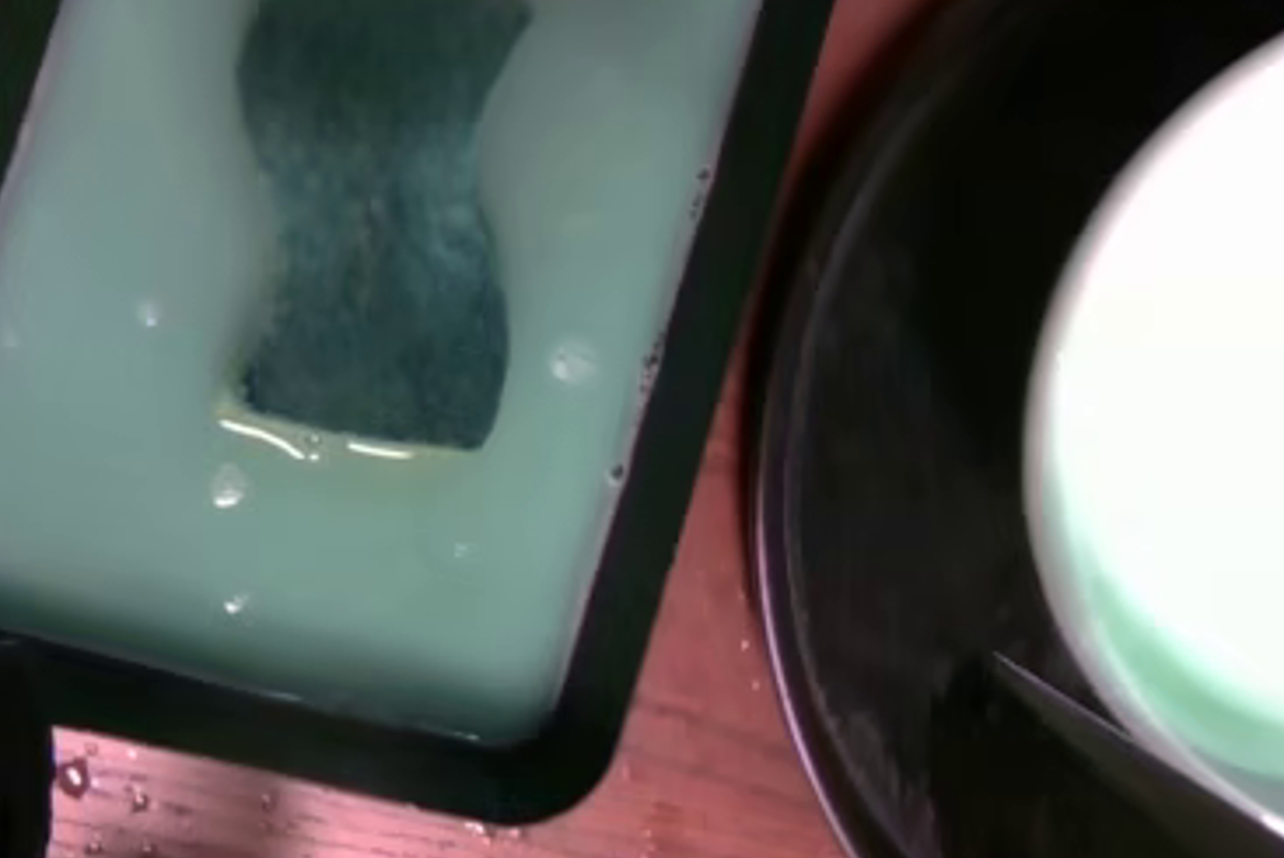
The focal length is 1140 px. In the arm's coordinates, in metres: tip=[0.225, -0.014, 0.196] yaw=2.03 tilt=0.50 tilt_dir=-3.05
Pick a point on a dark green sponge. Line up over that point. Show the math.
Dark green sponge: pixel (383, 201)
Spot straight below the gripper: (335, 441)
Error right in the picture ≈ 0.010 m
Error up in the picture ≈ 0.061 m
Picture right, in the arm's axes = (cos(yaw), sin(yaw)) = (cos(2.03), sin(2.03)) = (-0.443, 0.896)
Picture up, in the arm's axes = (-sin(yaw), cos(yaw)) = (-0.896, -0.443)
Move = error right × picture right + error up × picture up = 0.010 × (-0.443, 0.896) + 0.061 × (-0.896, -0.443) = (-0.059, -0.018) m
New position = tip + move = (0.225, -0.014) + (-0.059, -0.018) = (0.166, -0.032) m
Length of the move = √((-0.059)² + (-0.018)²) = 0.062 m
Lined up before the move (within 0.02 m)? 0.062 ≥ 0.02, so no
